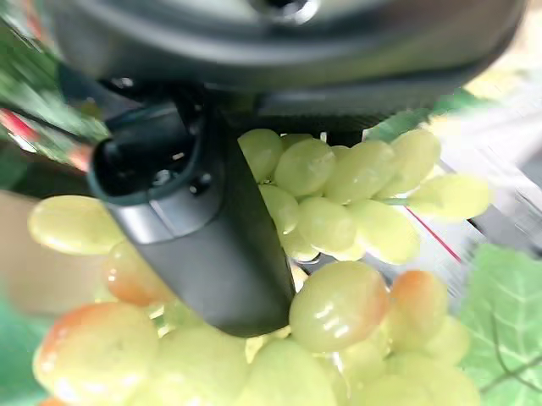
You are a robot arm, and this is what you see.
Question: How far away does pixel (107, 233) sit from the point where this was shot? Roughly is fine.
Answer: Approx. 10 cm.

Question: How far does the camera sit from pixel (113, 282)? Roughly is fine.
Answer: Approx. 9 cm.

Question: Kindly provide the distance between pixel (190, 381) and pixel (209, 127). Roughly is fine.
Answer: Approx. 7 cm.

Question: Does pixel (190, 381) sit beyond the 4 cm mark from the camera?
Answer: Yes.

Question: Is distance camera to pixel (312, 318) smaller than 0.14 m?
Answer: Yes.

